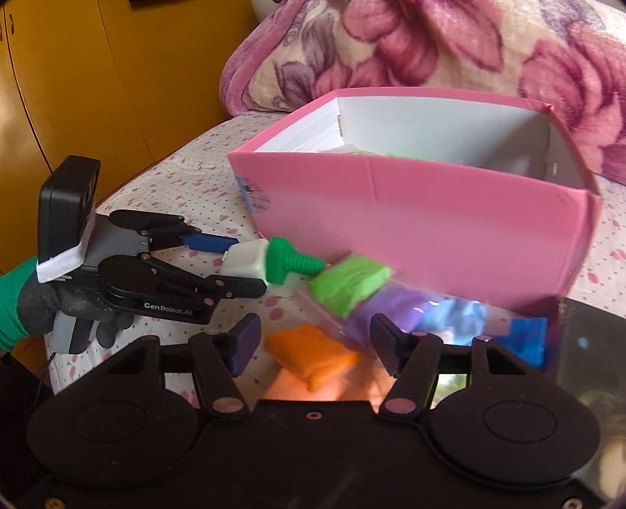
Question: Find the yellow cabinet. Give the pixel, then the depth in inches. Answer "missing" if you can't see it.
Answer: (98,78), 28.2 in

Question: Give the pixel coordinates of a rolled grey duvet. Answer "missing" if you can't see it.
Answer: missing

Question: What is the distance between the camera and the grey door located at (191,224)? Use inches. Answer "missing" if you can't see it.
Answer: missing

